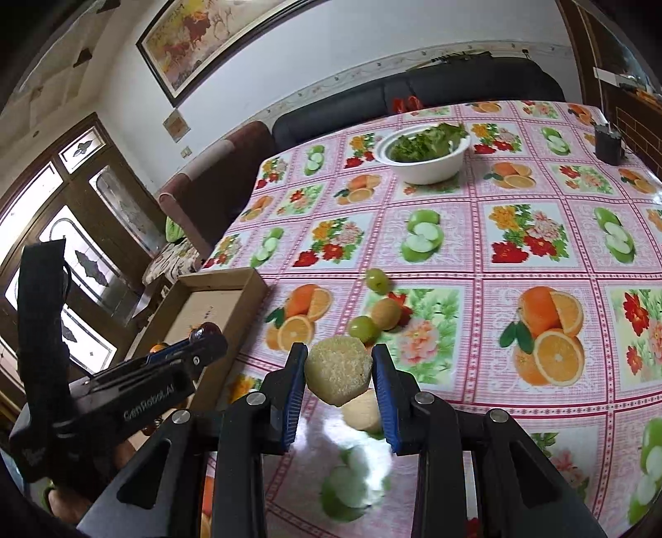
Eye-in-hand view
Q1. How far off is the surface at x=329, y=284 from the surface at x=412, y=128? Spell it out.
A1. thirty centimetres

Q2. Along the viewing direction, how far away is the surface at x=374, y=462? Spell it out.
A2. fifteen centimetres

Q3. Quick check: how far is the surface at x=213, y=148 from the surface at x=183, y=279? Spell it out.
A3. one hundred thirty-seven centimetres

